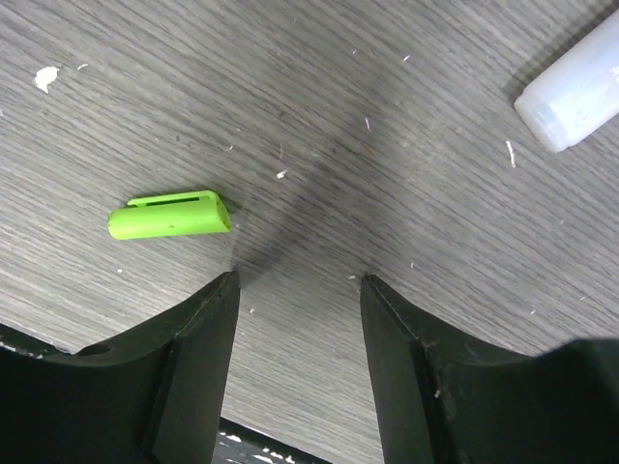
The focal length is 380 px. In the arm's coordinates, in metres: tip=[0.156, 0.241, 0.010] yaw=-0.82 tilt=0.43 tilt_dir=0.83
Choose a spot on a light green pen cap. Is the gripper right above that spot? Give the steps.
Light green pen cap: pixel (191, 213)
Going straight down, the gripper lands at: (298, 279)
Offset right in the image: about -0.035 m
Offset up in the image: about 0.033 m
Image right, in the arm's axes = (cos(yaw), sin(yaw)) = (cos(-0.82), sin(-0.82)) = (0.682, -0.731)
Image up, in the arm's axes = (-sin(yaw), cos(yaw)) = (0.731, 0.682)
Move = offset right * image right + offset up * image up = -0.035 * (0.682, -0.731) + 0.033 * (0.731, 0.682) = (0.000, 0.048) m
Goal = tip + move = (0.156, 0.241) + (0.000, 0.048) = (0.156, 0.289) m
Length of the move = sqrt(0.000^2 + 0.048^2) = 0.048 m
Lined up (within 0.02 m)? 0.048 >= 0.02, so no
